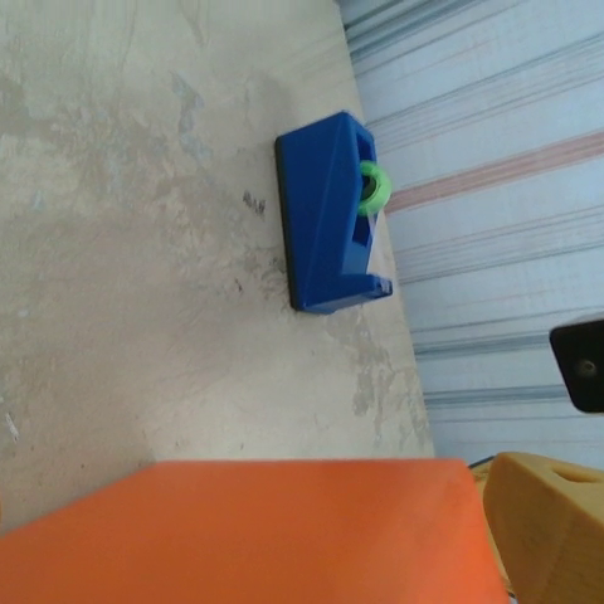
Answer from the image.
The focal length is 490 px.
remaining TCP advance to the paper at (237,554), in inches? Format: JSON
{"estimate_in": 0.6}
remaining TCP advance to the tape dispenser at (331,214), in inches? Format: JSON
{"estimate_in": 11.9}
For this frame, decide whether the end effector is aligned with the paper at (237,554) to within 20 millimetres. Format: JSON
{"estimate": false}
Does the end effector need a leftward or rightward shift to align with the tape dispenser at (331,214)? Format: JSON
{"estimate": "right"}
